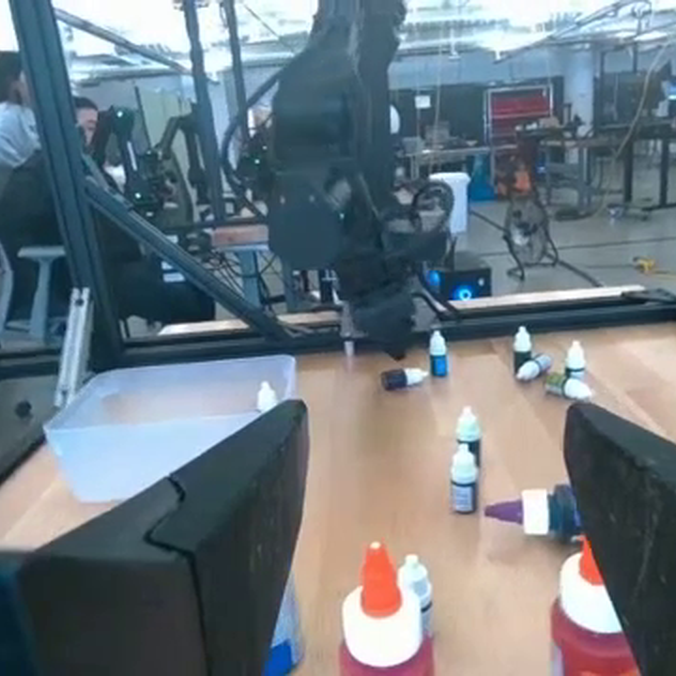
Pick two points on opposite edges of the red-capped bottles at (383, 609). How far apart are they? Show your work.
Actual size ≈ 2.7 cm
Opposite edges: (342, 609), (419, 609)
Size in the image = 419 - 342 = 77 px
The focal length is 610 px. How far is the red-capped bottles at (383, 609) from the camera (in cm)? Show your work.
Distance = focal length · actual size / size in the image = 610 · 2.7 / 77 = 21.4 cm
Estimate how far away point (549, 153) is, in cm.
475.2
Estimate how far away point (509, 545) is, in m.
0.385
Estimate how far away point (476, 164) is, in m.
4.680
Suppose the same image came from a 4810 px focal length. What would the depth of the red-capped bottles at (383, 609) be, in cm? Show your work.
Distance = focal length · actual size / size in the image = 4810 · 2.7 / 77 = 168.7 cm
